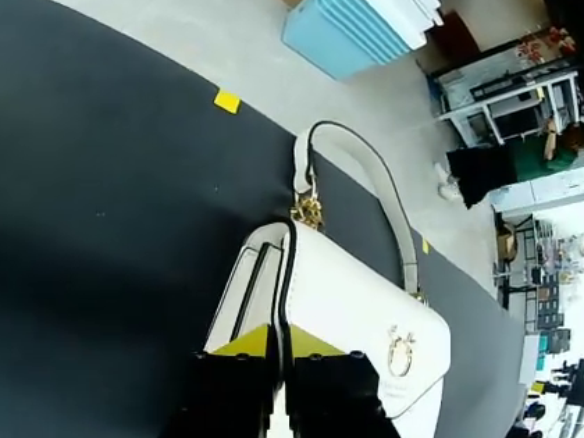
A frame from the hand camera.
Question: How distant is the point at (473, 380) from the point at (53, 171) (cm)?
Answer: around 67.1 centimetres

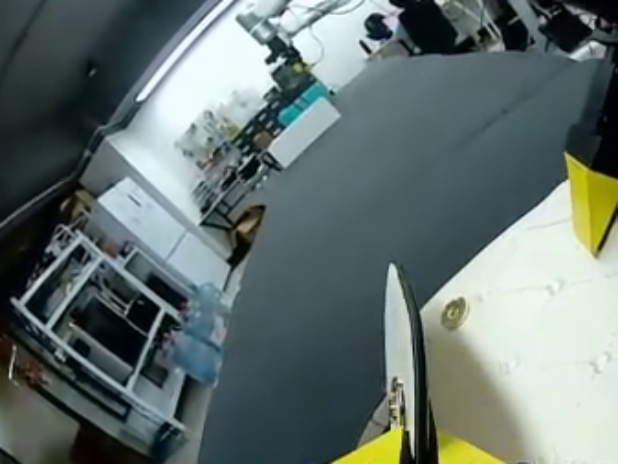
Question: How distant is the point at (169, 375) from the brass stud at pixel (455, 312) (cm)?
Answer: around 414.0 centimetres

